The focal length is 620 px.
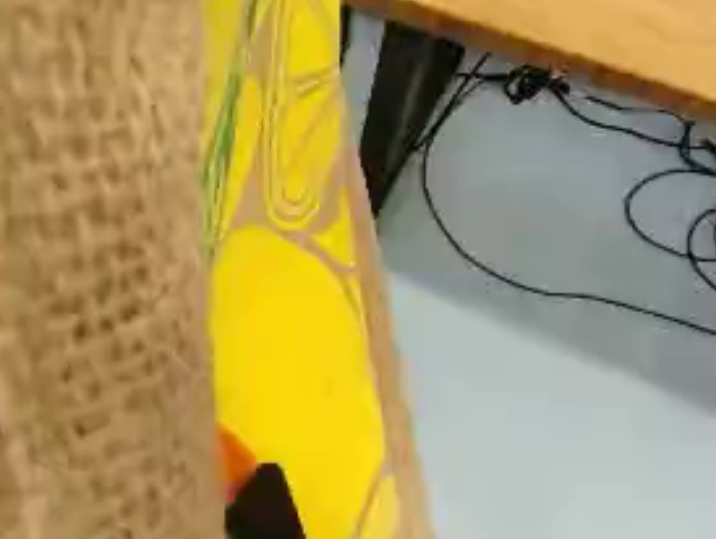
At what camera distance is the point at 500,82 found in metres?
1.35

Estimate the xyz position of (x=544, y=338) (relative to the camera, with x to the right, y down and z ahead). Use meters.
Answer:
(0.302, 0.122, 1.161)

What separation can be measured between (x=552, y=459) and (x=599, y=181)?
51.0 centimetres

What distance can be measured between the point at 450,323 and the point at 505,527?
13.40 inches

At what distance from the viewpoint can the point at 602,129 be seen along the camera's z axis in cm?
132.6

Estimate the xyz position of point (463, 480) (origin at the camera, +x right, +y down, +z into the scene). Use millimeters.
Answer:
(166, 341, 1053)

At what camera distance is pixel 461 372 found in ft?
3.68

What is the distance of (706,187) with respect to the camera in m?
1.30

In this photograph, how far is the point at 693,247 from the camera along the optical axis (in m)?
1.25

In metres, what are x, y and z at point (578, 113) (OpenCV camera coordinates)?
(0.388, -0.279, 1.335)

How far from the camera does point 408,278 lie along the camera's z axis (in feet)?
3.85

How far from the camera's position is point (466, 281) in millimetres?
1185

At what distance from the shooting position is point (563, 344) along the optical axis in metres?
1.16

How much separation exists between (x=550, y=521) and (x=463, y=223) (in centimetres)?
52.0

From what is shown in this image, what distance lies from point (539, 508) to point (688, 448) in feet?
0.83

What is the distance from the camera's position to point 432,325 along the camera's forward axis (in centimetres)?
114.6
